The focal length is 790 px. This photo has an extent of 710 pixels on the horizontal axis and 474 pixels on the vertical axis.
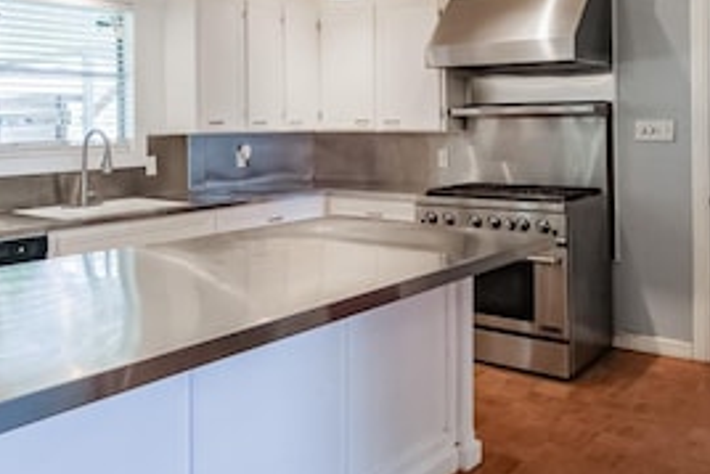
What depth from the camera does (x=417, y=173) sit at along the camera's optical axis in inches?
211

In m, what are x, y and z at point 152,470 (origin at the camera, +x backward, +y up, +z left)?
(-1.99, -0.55, 0.49)

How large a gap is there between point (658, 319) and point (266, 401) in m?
2.96

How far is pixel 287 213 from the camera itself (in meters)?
4.86

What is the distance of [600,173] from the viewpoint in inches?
179

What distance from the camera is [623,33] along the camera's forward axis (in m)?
4.36

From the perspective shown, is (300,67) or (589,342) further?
(300,67)

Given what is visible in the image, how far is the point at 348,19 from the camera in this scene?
16.7ft

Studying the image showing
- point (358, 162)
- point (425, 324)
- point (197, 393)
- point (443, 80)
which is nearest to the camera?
point (197, 393)

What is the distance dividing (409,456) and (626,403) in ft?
4.70

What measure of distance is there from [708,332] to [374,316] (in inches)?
99.1

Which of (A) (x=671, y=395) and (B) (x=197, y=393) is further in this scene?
(A) (x=671, y=395)

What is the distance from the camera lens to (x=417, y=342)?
9.57ft

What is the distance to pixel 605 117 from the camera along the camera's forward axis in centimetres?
449

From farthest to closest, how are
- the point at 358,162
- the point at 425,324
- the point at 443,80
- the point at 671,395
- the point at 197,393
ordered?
the point at 358,162, the point at 443,80, the point at 671,395, the point at 425,324, the point at 197,393

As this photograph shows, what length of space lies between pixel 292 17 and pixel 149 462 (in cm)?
369

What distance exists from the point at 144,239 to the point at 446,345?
66.6 inches

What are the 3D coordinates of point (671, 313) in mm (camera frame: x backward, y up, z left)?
(-4490, -396, -1743)

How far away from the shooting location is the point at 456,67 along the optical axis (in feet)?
15.3

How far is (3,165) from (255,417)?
230 centimetres

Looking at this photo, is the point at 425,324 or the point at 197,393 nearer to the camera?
the point at 197,393

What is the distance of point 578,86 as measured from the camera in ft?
14.9

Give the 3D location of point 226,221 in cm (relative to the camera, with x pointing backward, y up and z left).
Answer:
(-443, 11, 72)
